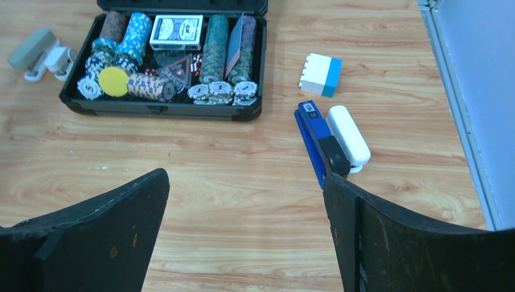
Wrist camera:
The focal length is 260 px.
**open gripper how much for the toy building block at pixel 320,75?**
Maybe 6.4 cm.

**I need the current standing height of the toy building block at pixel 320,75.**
I'd say 3.2 cm.

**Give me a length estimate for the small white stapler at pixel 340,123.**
Around 10.5 cm long.

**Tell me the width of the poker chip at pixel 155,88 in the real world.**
About 3.8 cm across.

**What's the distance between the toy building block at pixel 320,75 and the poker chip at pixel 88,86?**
Close to 39.7 cm.

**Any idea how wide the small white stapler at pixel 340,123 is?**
Roughly 3.5 cm.

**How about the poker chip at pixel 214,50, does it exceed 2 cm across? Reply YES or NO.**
YES

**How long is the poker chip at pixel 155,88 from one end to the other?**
7.7 cm end to end.

